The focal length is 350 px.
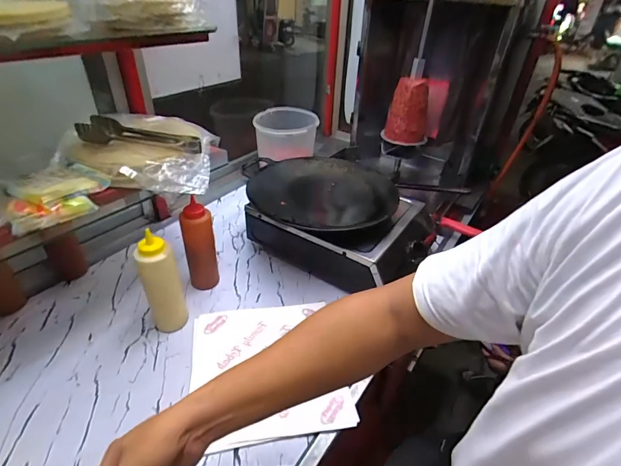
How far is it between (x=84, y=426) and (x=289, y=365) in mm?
363

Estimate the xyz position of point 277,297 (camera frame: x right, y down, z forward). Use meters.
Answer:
(-0.070, 0.134, 0.736)

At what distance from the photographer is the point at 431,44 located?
860 millimetres

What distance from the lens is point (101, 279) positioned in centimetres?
75.7

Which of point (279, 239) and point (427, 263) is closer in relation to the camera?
point (427, 263)

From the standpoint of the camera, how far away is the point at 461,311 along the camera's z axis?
33.4cm

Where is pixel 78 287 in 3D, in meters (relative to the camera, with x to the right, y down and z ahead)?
(-0.486, 0.114, 0.742)

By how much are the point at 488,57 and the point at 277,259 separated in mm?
772

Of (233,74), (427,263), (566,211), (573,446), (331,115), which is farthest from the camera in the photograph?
(331,115)

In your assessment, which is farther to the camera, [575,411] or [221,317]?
[221,317]

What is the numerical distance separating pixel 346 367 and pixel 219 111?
0.971m

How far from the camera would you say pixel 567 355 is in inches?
9.27

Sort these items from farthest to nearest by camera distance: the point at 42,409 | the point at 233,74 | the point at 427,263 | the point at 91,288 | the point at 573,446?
the point at 233,74 → the point at 91,288 → the point at 42,409 → the point at 427,263 → the point at 573,446

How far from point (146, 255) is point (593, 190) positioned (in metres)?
0.560

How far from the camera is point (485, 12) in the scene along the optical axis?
33.19 inches

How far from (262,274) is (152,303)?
0.245 meters

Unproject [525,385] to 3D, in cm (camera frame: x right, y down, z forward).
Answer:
(15.8, 11.3, 26.1)

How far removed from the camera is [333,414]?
537mm

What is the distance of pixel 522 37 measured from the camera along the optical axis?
875mm

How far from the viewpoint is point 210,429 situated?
1.216ft

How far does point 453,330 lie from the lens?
0.353 m

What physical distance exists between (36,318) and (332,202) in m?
0.610

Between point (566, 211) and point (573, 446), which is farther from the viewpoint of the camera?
point (566, 211)
